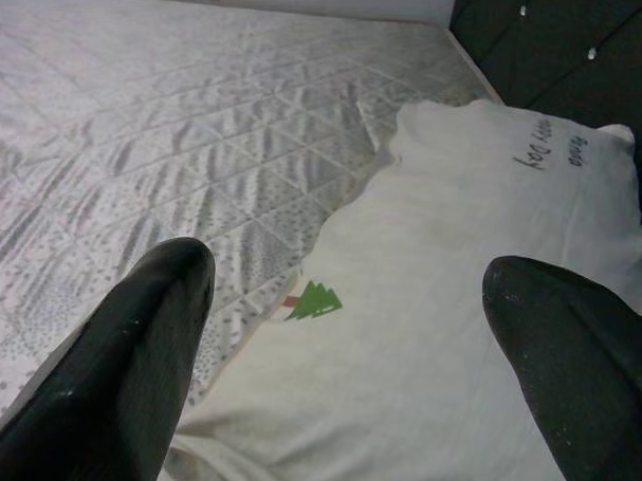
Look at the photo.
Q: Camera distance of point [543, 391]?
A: ~8.0 centimeters
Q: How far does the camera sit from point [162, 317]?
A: ~7.2 centimeters
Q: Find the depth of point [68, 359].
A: ~6.0 centimeters
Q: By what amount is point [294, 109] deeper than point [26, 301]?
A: ~37.8 centimeters
